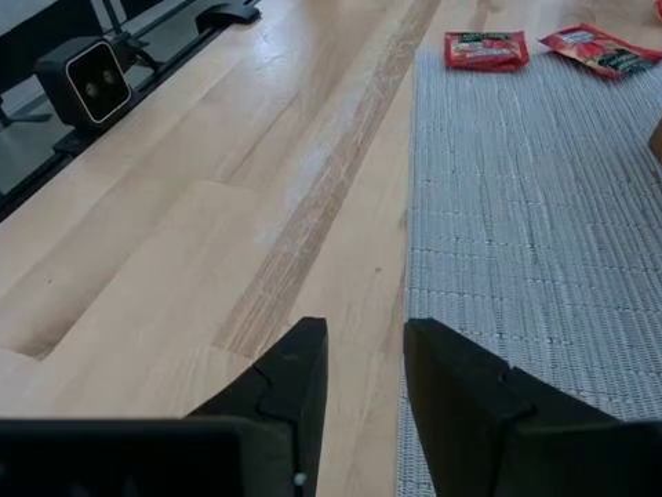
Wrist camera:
What's the distance from my viewpoint to pixel (11, 101)? Use inches. No need to be exact.
Answer:
77
Pixel (604, 320) to pixel (302, 227), how far? Use inches. No need to be exact.
Answer:
6
depth of pixel (604, 320)
Use inches. No need to be exact.
Answer:
8
which one closer to camera, pixel (302, 227) or pixel (126, 119)?
Answer:
pixel (302, 227)
